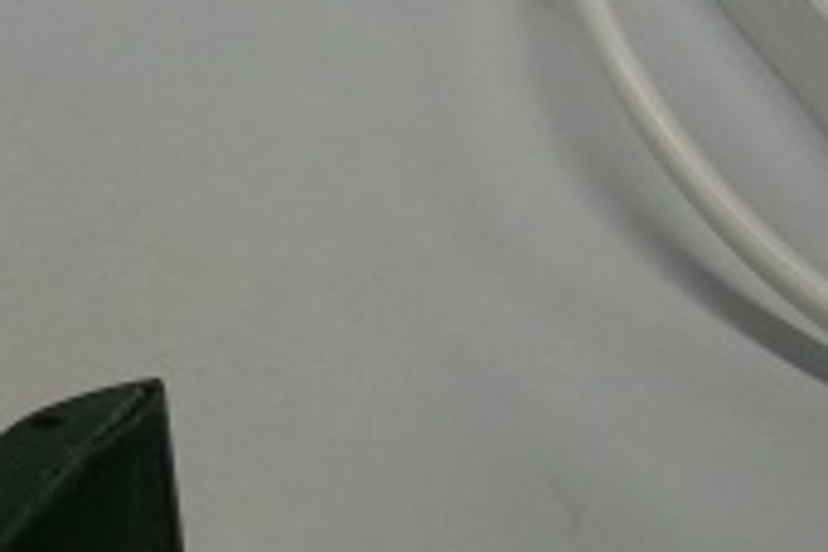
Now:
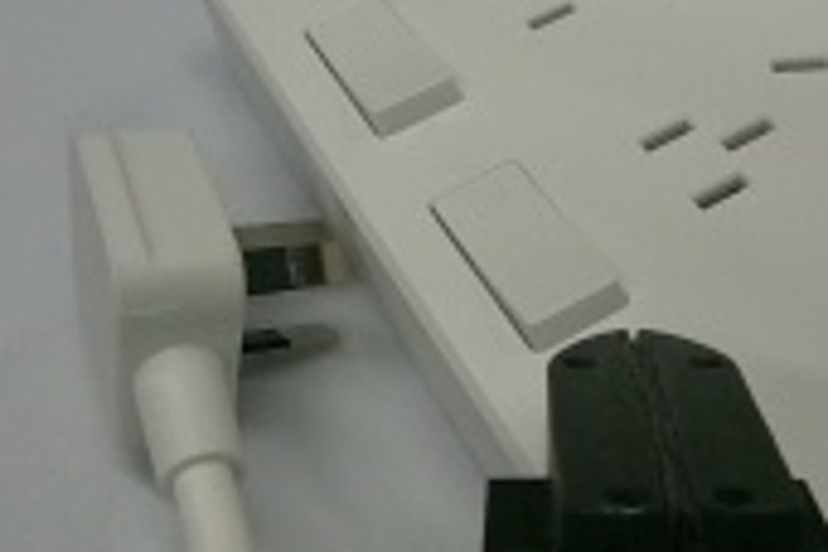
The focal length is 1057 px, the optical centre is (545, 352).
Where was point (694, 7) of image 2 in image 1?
out of view
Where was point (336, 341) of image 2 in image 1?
out of view
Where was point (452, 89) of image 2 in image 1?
out of view
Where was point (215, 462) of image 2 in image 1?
out of view
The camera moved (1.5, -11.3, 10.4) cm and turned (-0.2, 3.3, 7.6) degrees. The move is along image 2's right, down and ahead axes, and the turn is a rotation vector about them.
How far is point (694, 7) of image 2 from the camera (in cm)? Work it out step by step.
In image 1: out of view, so can't triangulate
Depth: about 16.1 cm
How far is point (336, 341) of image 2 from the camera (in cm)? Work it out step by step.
In image 1: out of view, so can't triangulate
Depth: about 16.4 cm
